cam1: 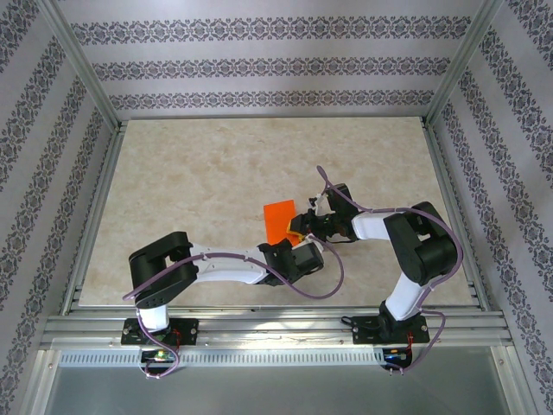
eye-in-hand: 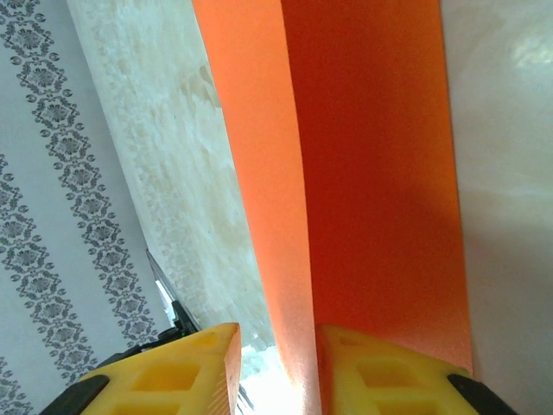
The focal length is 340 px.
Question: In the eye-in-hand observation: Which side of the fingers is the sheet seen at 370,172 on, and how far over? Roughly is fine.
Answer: right: 22 mm

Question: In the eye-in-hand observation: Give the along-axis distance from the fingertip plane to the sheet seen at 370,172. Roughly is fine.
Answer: 10 mm

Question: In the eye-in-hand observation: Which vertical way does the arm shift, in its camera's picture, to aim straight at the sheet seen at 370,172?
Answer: up

